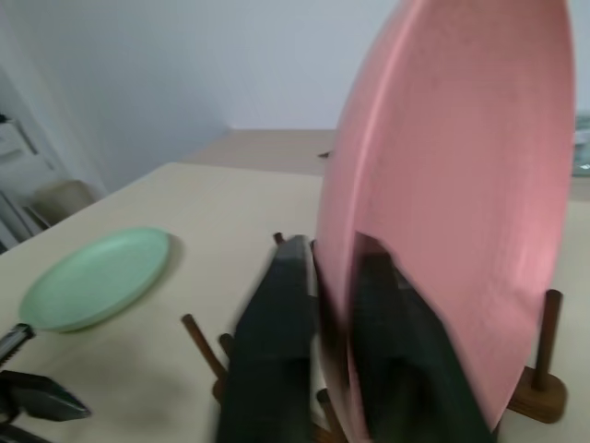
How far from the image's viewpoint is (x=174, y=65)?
0.899m

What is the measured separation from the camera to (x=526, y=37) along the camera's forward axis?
0.152 metres

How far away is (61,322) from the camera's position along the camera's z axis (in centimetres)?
43.6

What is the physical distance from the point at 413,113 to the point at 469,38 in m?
0.039

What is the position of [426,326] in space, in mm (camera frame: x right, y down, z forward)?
(24, 19, 64)

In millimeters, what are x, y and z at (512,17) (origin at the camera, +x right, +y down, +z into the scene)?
(87, -80, 141)

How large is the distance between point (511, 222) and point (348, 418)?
16.8cm

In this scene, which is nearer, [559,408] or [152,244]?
[559,408]

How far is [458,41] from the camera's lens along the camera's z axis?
0.130 m

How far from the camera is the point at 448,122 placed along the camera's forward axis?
143 mm

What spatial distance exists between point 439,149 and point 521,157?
79mm

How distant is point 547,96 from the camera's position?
17.7 cm

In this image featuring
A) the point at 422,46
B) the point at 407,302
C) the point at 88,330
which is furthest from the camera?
the point at 88,330

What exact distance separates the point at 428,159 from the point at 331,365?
94mm

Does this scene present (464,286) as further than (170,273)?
No

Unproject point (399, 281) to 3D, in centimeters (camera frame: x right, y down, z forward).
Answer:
(2.1, 1.2, 6.9)

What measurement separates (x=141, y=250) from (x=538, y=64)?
1.679 feet

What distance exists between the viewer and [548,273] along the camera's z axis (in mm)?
199

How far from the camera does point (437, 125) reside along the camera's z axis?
138 millimetres

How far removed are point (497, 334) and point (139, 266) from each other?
44.8cm

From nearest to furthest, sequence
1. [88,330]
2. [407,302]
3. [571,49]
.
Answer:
1. [407,302]
2. [571,49]
3. [88,330]

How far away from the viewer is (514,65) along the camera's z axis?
0.526 ft

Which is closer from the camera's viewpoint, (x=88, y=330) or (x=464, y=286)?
(x=464, y=286)
